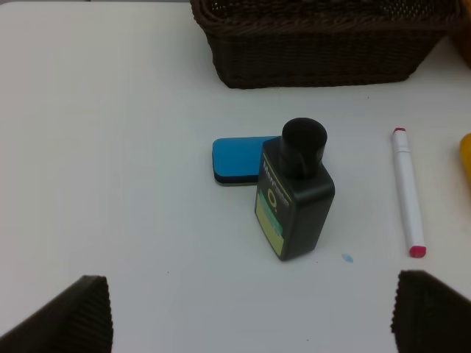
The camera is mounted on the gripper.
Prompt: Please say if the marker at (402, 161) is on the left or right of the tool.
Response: right

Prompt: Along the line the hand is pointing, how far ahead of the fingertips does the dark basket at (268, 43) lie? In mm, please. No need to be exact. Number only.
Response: 372

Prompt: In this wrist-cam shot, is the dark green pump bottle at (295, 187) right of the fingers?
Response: Yep.

